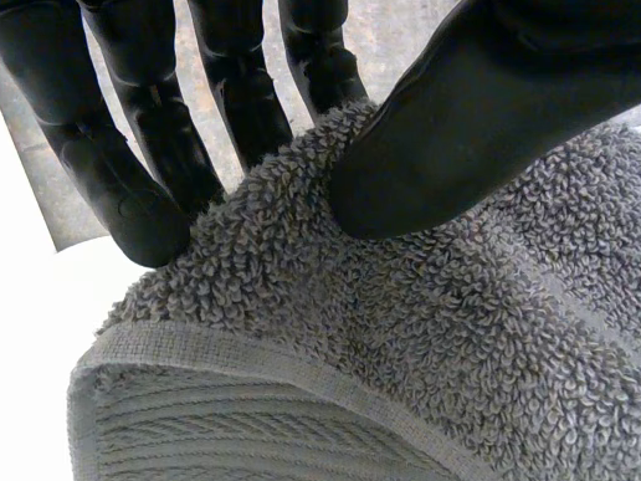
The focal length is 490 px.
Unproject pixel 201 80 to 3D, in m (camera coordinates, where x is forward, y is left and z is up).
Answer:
(0.619, 0.151, 0.203)

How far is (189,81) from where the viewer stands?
618 mm

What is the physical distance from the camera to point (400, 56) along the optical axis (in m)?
0.637

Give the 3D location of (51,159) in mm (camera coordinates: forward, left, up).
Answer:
(627, 355, 107)

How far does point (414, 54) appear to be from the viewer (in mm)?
638

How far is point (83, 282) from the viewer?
48.9cm

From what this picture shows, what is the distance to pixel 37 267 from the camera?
0.590 metres

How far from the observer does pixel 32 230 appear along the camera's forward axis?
604 millimetres

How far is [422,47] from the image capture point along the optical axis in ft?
2.089

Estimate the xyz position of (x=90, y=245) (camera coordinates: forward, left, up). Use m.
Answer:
(0.632, 0.307, -0.007)

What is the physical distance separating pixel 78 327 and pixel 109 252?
0.677 feet

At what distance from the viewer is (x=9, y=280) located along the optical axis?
52.6 centimetres

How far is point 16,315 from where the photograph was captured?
44.6 cm
